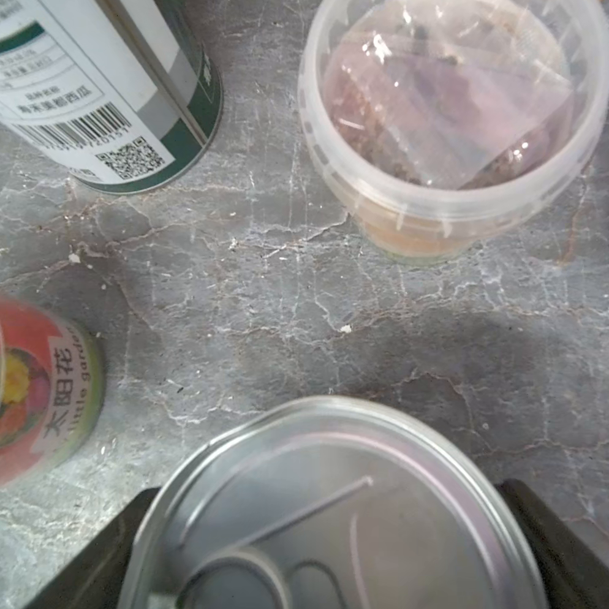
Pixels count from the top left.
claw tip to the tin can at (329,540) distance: 0.02 meters
